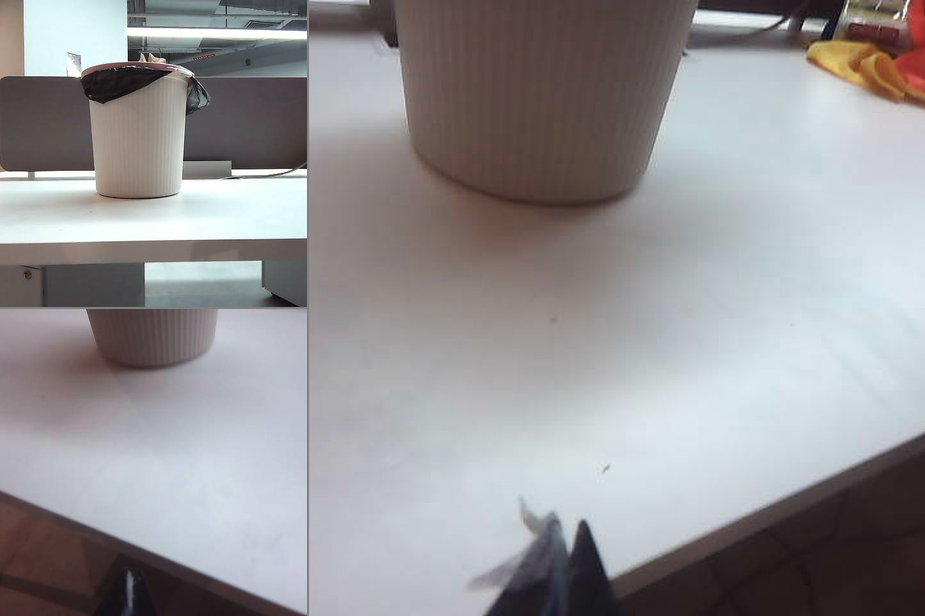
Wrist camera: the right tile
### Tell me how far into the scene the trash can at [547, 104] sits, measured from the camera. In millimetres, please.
The trash can at [547, 104] sits about 365 mm away.

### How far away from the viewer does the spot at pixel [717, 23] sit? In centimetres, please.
91.0 cm or so.

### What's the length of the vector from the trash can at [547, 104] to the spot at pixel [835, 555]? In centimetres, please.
roughly 95.9 cm

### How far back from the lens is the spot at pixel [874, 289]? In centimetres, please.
Depth: 42.1 cm.

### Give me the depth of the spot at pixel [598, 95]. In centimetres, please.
Somewhere near 36.9 cm.

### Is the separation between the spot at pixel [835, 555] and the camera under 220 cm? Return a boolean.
true

